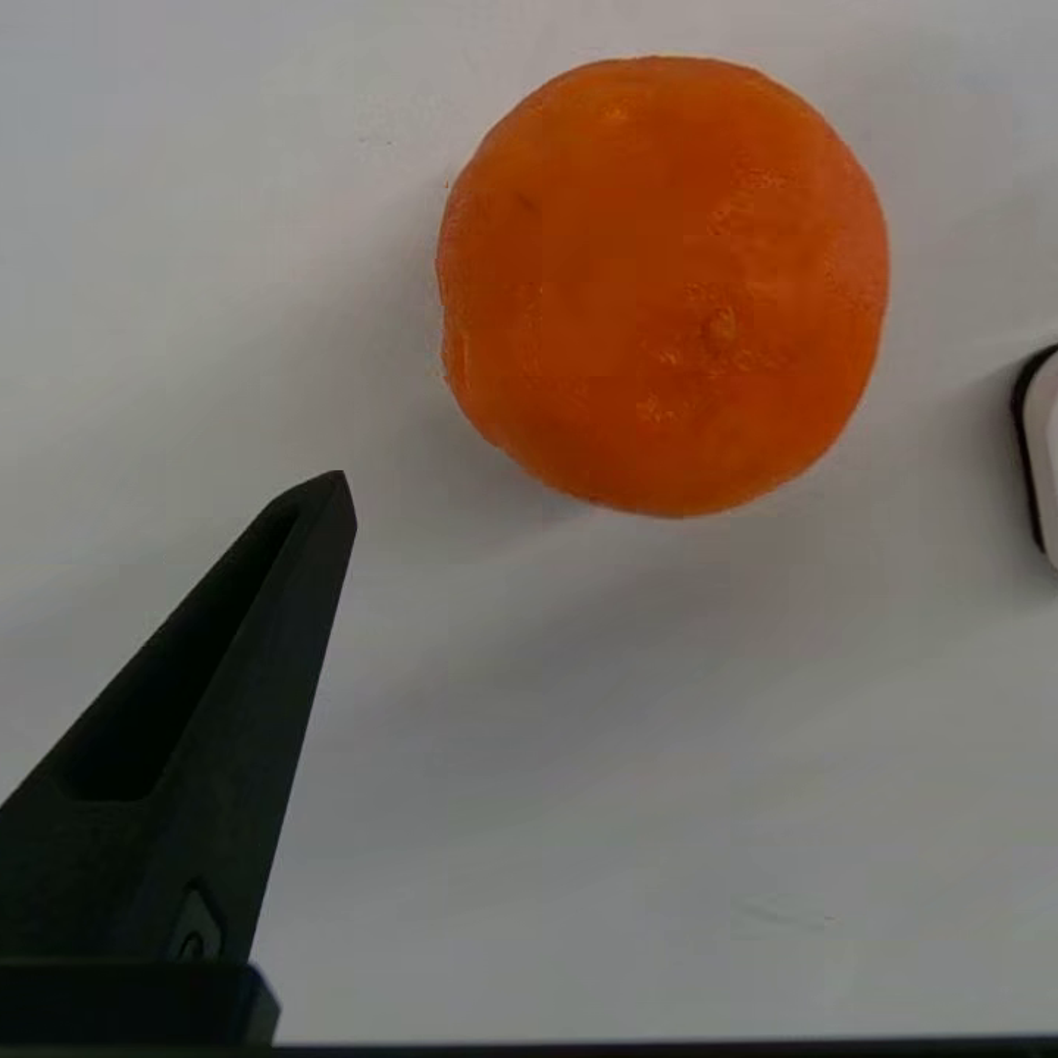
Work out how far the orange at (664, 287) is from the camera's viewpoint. Approximately 125 millimeters.
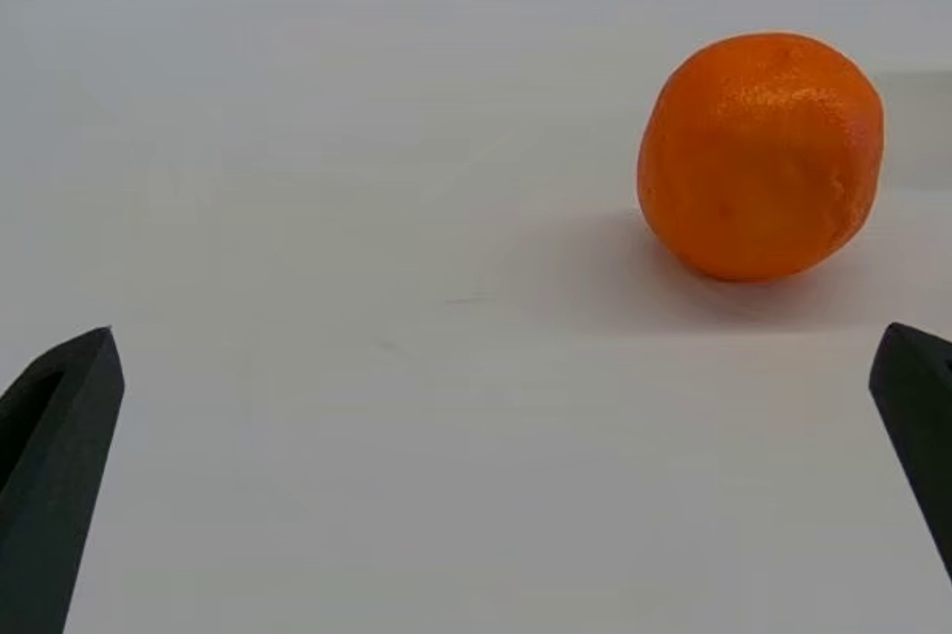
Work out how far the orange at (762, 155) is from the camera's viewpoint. Approximately 290 millimeters.
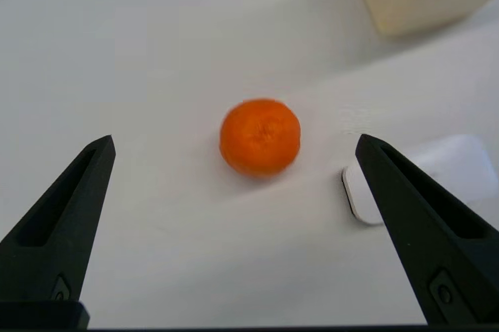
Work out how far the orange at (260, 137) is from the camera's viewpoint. Approximately 261 millimeters.
